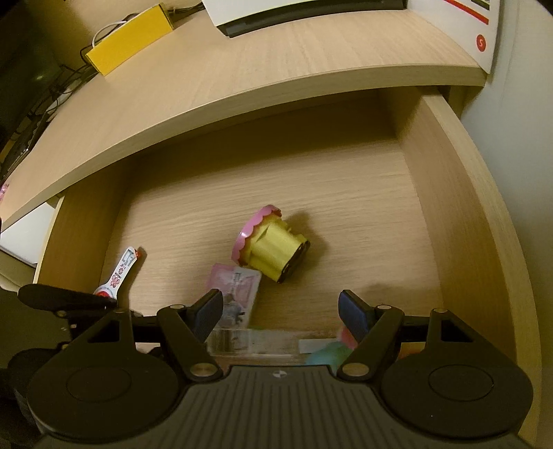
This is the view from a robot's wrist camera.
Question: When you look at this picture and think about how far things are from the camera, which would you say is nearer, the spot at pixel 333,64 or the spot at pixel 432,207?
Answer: the spot at pixel 333,64

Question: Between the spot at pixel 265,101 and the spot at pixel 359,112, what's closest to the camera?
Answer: the spot at pixel 265,101

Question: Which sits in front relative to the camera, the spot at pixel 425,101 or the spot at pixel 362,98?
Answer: the spot at pixel 425,101

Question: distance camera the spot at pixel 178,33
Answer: 29.9 cm

